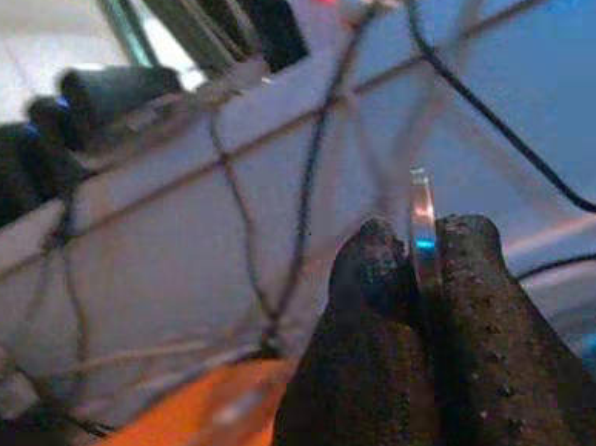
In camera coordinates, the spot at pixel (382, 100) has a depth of 458 millimeters.
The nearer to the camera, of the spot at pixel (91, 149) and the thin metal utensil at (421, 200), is the thin metal utensil at (421, 200).
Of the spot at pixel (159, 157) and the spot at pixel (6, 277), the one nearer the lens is the spot at pixel (159, 157).
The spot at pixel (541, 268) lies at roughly 450 millimeters from the camera.
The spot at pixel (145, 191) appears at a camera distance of 559 millimeters.
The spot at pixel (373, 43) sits 445 millimeters from the camera.
